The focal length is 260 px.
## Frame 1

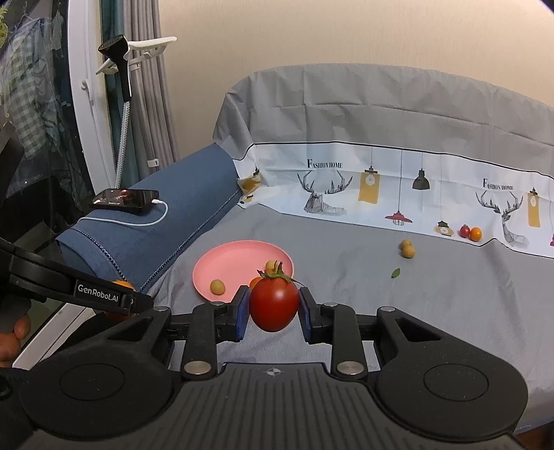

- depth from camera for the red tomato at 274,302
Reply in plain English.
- From the viewpoint of this photo, the red tomato at 274,302 is 12 centimeters away.
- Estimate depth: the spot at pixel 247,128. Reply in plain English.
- In this image, the depth of the spot at pixel 247,128 is roughly 82 centimeters.
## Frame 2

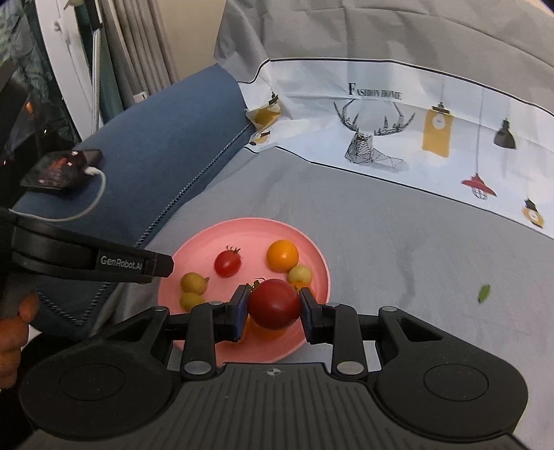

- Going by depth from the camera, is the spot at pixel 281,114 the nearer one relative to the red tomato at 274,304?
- Nope.
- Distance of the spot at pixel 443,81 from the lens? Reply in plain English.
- The distance between the lens and the spot at pixel 443,81 is 39 centimeters.
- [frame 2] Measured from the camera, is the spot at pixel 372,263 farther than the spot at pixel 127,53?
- Nope.
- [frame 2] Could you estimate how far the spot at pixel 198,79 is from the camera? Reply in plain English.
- The estimated depth of the spot at pixel 198,79 from the camera is 47 centimeters.
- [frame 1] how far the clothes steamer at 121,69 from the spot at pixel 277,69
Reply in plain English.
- The real-world distance between the clothes steamer at 121,69 and the spot at pixel 277,69 is approximately 58 centimeters.
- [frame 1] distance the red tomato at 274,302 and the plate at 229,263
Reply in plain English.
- A straight line from the red tomato at 274,302 to the plate at 229,263 would be 44 centimeters long.
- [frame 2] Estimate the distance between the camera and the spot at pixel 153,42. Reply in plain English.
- The camera is separated from the spot at pixel 153,42 by 69 centimeters.
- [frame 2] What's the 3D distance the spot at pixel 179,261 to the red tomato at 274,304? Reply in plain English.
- As the crow flies, the spot at pixel 179,261 to the red tomato at 274,304 is 23 centimeters.
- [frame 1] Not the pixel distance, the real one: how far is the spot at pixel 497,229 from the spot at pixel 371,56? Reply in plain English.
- The distance separating the spot at pixel 497,229 and the spot at pixel 371,56 is roughly 70 centimeters.
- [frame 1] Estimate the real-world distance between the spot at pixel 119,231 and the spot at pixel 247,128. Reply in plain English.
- The straight-line distance between the spot at pixel 119,231 and the spot at pixel 247,128 is 56 centimeters.
